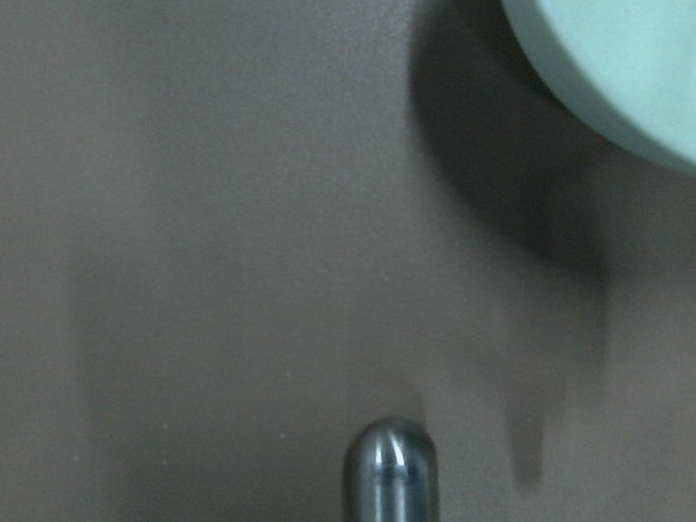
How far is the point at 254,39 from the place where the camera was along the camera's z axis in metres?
0.15

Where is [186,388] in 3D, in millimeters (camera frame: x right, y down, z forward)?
(-48, 38, 160)

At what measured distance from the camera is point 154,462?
0.16m

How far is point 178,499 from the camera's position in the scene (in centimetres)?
16.2

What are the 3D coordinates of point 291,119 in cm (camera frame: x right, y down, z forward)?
(-1.6, -4.1, 15.4)

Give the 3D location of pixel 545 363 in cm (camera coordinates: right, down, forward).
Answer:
(6.0, 3.1, 16.2)

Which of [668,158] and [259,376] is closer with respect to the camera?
[668,158]

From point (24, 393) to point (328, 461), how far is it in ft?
0.30

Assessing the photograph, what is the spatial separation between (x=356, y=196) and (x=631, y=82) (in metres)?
0.08

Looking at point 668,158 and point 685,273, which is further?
point 685,273

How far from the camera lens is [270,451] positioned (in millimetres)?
161

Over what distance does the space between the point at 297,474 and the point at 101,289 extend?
8.0 centimetres

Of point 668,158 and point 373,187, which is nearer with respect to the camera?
point 668,158

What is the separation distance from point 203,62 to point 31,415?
116 millimetres

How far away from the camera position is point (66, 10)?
0.496 ft

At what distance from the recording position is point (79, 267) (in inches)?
6.16

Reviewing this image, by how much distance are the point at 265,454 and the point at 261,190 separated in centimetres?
7.9

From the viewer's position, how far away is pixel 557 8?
0.323ft

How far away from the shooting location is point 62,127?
153 mm

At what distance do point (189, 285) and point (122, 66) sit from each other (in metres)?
0.07

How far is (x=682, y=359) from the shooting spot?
0.16m
